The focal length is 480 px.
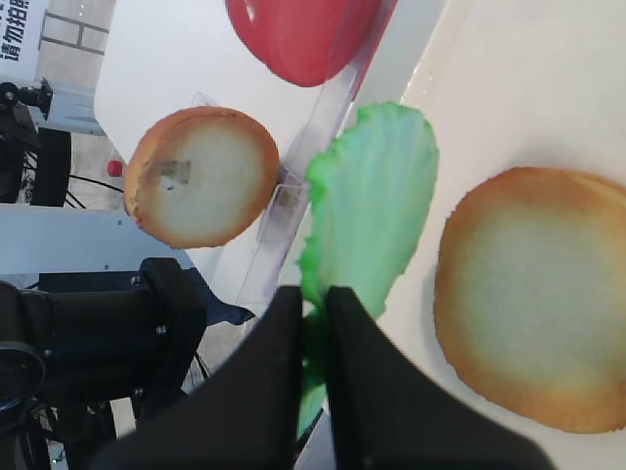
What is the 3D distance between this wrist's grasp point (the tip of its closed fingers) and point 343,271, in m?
0.019

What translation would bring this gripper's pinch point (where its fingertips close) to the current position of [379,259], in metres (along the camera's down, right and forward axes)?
(-0.013, 0.020, 0.028)

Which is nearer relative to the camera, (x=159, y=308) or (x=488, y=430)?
(x=488, y=430)

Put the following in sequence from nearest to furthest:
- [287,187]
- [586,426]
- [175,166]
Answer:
[586,426] → [175,166] → [287,187]

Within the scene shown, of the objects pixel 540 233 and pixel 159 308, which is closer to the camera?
pixel 540 233

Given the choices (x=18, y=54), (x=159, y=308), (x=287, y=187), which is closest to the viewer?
(x=287, y=187)

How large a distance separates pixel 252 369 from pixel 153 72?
479 mm

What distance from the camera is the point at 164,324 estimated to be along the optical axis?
421mm

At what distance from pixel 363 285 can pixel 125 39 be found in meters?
0.522

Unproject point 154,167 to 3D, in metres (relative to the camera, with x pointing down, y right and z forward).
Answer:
(-0.029, -0.089, 0.265)

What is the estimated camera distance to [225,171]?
0.955 ft

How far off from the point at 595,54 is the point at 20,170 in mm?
2550

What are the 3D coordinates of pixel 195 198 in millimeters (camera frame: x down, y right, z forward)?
(-13, -73, 288)

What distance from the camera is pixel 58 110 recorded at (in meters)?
1.023

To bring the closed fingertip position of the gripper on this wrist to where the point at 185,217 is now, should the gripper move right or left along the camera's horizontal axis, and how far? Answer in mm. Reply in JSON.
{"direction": "left", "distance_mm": 79}

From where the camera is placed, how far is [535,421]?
0.596 feet

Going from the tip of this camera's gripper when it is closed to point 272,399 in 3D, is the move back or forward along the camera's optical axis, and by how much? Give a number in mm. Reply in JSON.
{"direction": "back", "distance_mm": 53}

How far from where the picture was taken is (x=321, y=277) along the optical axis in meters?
0.121

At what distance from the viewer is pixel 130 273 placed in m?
0.964

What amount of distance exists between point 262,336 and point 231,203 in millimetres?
221

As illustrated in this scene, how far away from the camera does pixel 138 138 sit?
518mm

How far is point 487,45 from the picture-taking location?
0.222 m

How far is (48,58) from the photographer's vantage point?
2.233 m

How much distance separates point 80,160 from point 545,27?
275.9cm

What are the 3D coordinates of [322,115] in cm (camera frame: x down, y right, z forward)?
(-6.7, 0.4, 30.5)

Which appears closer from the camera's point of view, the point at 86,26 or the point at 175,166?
the point at 175,166

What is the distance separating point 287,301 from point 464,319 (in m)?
0.121
